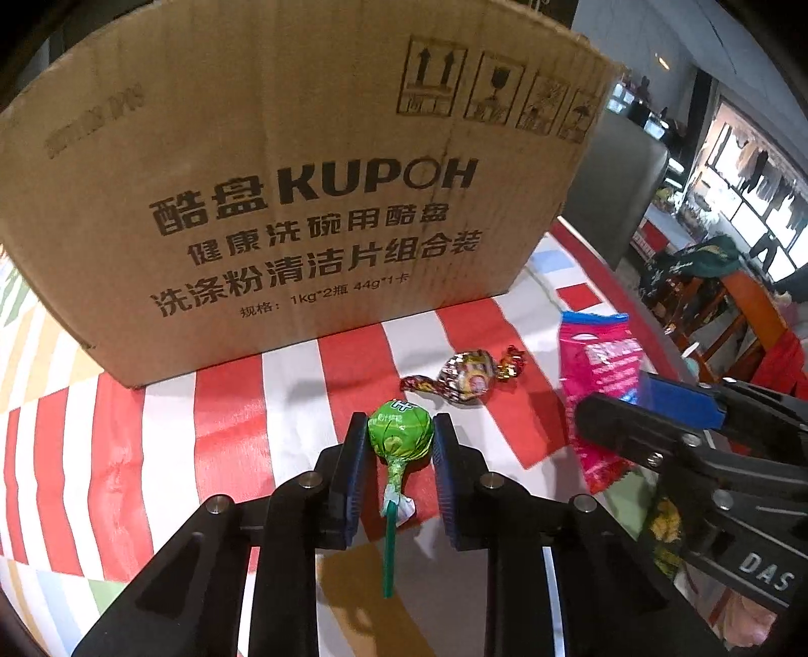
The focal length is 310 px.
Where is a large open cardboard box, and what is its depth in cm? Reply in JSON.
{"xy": [283, 177], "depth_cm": 7.2}
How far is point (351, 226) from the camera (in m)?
0.098
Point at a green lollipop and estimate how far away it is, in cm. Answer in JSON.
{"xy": [400, 435], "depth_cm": 10.4}
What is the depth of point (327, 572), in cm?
9.5
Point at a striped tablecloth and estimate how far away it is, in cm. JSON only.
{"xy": [228, 430], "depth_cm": 12.0}
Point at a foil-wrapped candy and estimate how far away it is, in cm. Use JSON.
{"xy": [467, 377], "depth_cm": 13.4}
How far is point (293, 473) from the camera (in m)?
0.115
